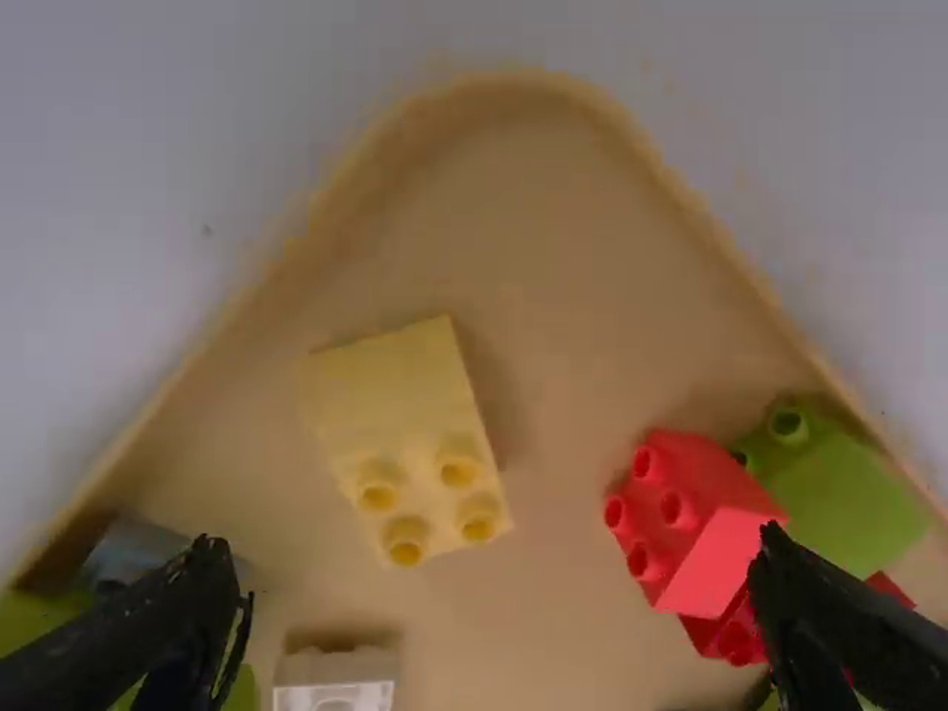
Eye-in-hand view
* **Image up/down needed from the tool axis for the wooden tray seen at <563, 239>:** Up
* **distance from fingertips to the pale yellow block seen at <408, 436>:** 33mm
* **lateral correction for the red block seen at <689, 519>:** Right
* **end effector lateral offset to the wooden tray:** Right 16mm
* **TCP to the red block seen at <689, 519> along tool axis:** 28mm
* **gripper advance needed to reach the wooden tray:** 50mm
